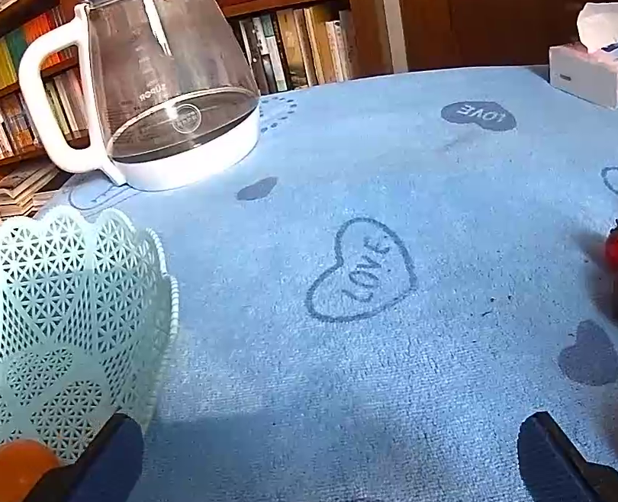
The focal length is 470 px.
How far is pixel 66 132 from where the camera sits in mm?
1458

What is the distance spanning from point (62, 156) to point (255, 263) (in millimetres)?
231

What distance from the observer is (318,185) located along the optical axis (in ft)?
1.087

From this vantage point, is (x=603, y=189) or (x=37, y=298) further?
(x=603, y=189)

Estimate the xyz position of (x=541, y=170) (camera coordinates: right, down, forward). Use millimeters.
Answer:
(163, -59, 301)

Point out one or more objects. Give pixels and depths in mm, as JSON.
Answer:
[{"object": "basket", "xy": [27, 322], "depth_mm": 243}]

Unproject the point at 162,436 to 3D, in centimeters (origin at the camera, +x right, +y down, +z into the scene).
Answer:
(-6.4, 7.9, 18.6)

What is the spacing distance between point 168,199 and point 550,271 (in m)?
0.277

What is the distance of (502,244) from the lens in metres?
0.247

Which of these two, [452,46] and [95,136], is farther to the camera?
[452,46]

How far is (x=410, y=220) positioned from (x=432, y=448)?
0.498 ft

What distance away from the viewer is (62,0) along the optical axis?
1067 mm

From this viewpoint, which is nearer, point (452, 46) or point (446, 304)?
point (446, 304)

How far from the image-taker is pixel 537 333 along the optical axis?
194mm

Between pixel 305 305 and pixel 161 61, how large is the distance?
239 millimetres

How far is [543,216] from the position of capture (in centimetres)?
26.1

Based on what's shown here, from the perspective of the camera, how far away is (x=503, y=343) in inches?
7.63

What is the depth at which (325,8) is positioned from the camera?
0.981m
